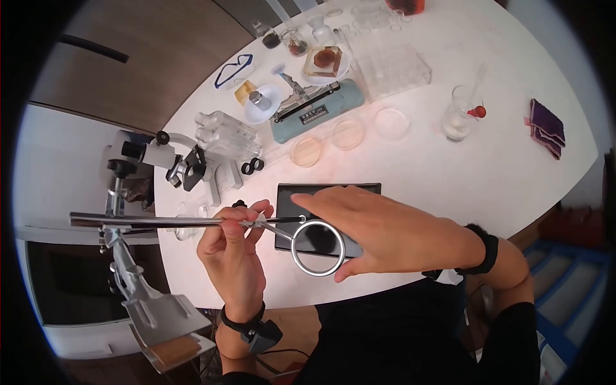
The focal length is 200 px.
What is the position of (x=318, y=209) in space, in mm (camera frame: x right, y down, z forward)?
(1, 12, 187)

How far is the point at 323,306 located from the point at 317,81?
56.0 centimetres

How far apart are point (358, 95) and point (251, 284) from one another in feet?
1.14

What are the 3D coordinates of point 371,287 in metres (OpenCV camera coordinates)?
(0.096, 0.159, 0.312)

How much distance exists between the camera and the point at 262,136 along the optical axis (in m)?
0.42

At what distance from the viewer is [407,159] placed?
0.980ft

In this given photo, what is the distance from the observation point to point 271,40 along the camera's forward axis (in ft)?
1.41

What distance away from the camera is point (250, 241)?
0.25 m

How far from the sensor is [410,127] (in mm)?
299

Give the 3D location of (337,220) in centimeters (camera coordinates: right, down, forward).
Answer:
(1.9, 2.1, 17.4)

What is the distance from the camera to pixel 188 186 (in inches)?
14.39

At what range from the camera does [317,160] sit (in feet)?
1.18

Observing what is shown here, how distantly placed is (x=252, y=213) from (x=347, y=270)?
0.12m

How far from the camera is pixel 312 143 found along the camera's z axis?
1.194ft

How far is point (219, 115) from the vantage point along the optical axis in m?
0.32
